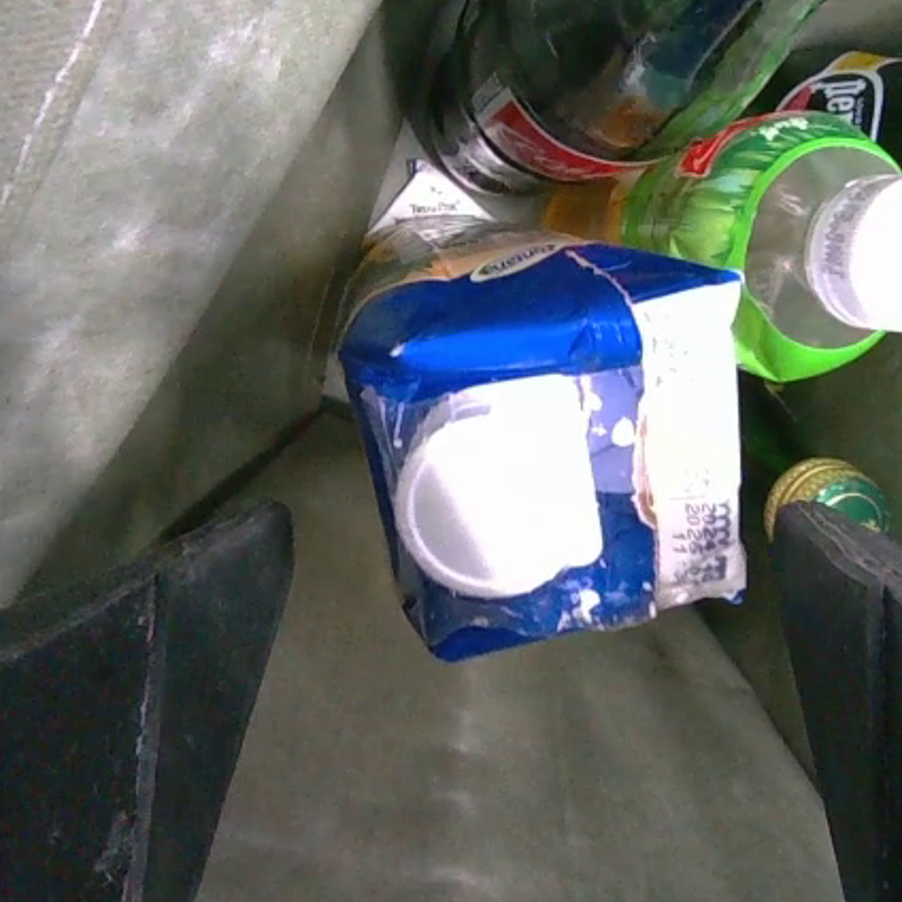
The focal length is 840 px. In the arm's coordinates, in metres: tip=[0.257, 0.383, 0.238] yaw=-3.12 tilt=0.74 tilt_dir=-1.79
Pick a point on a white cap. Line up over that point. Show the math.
White cap: at (900, 245)
Going straight down, the gripper lands at: (532, 512)
Error right in the image ≈ 0.069 m
Error up in the image ≈ 0.048 m
Image right, in the arm's axes = (cos(yaw), sin(yaw)) = (cos(-3.12), sin(-3.12)) = (-1.000, -0.022)
Image up, in the arm's axes = (-sin(yaw), cos(yaw)) = (0.022, -1.000)
Move = error right · image right + error up · image up = 0.069 · (-1.000, -0.022) + 0.048 · (0.022, -1.000) = (-0.068, -0.050) m
Goal = tip + move = (0.257, 0.383) + (-0.068, -0.050) = (0.189, 0.333) m
Length of the move = √((-0.068)² + (-0.050)²) = 0.084 m
Lined up before the move (within 0.02 m)? 0.084 ≥ 0.02, so no
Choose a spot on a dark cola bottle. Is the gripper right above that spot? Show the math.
Dark cola bottle: at (626, 26)
Going straight down, the gripper lands at: (532, 512)
Error right in the image ≈ 0.017 m
Error up in the image ≈ 0.084 m
Image right, in the arm's axes = (cos(yaw), sin(yaw)) = (cos(-3.12), sin(-3.12)) = (-1.000, -0.022)
Image up, in the arm's axes = (-sin(yaw), cos(yaw)) = (0.022, -1.000)
Move = error right · image right + error up · image up = 0.017 · (-1.000, -0.022) + 0.084 · (0.022, -1.000) = (-0.015, -0.084) m
Goal = tip + move = (0.257, 0.383) + (-0.015, -0.084) = (0.242, 0.299) m
Length of the move = √((-0.015)² + (-0.084)²) = 0.085 m
Lined up (within 0.02 m)? 0.085 ≥ 0.02, so no
